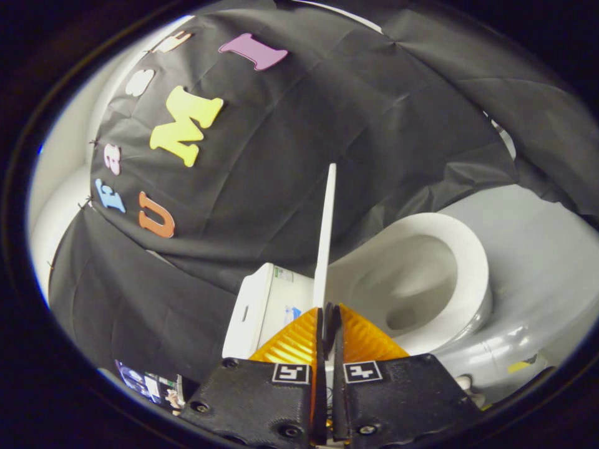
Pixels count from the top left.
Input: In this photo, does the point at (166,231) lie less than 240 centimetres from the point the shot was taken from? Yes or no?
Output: yes
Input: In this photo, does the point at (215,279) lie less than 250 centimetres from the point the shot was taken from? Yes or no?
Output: yes
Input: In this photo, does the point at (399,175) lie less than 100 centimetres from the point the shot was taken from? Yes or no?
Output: yes
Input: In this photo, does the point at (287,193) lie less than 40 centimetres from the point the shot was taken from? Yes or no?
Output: no
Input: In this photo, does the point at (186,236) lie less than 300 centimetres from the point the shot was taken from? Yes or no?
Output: yes
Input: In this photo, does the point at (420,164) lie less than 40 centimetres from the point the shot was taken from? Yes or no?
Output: no
